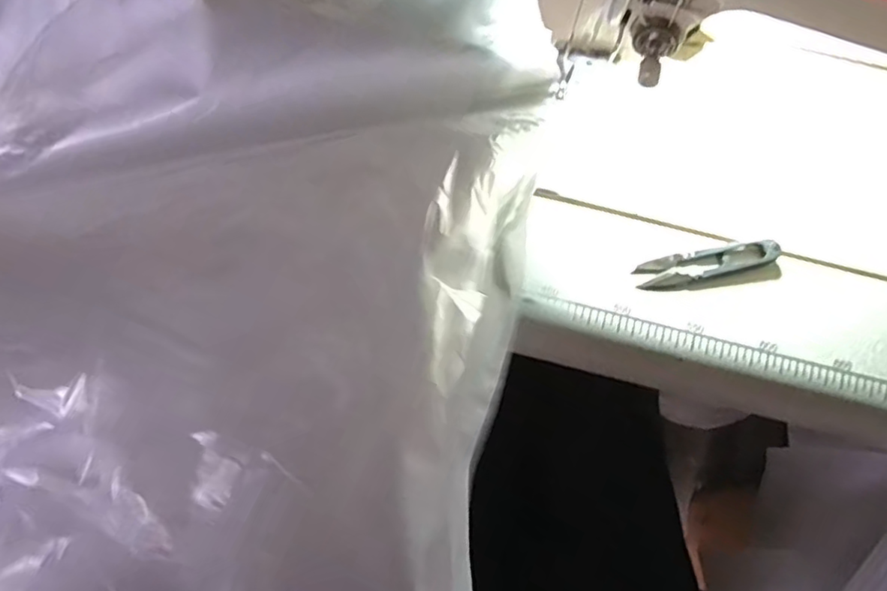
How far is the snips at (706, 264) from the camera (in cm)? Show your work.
Opposite edges: (637, 286), (781, 252)
Real size ≈ 10.3 cm
Size in the image = √((781 − 637)² + (286 − 252)²) = 148 px
Focal length ≈ 590 px
Depth = focal length × real size / size in the image = 590 × 10.3 / 148 = 41.1 cm
